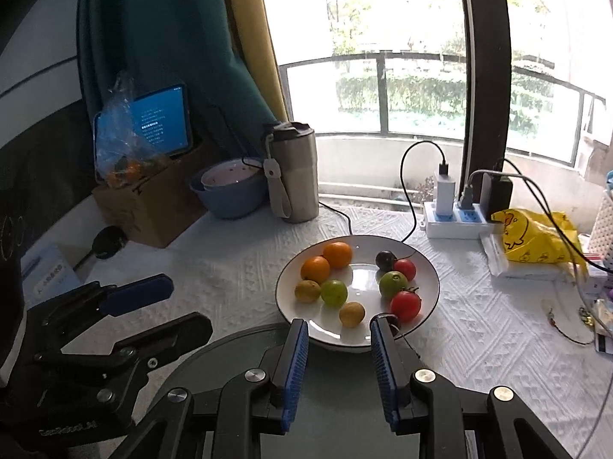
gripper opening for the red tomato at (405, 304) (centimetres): 2.9
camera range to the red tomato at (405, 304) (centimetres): 24.9
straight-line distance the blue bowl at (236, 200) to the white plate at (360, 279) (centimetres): 27.1
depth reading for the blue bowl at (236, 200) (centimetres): 43.8
